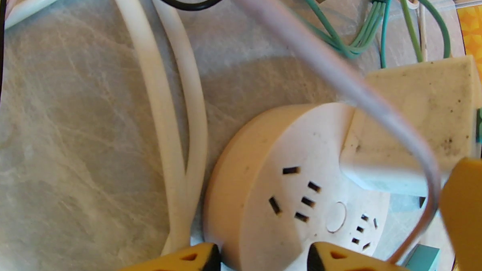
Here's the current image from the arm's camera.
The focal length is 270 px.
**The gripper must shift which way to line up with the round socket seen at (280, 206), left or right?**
Confirmed: right.

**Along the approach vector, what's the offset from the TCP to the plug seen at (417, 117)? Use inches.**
0.6 in along the approach axis.

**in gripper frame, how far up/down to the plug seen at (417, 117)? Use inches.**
The gripper should go 1.6 in up.

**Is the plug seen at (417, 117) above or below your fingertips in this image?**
The plug seen at (417, 117) appears above the fingertips in the image.

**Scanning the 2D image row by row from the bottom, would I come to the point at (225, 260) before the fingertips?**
Yes.

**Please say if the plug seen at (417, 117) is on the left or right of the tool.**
Right for the plug seen at (417, 117).

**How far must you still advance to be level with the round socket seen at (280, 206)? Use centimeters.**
0.6 cm.

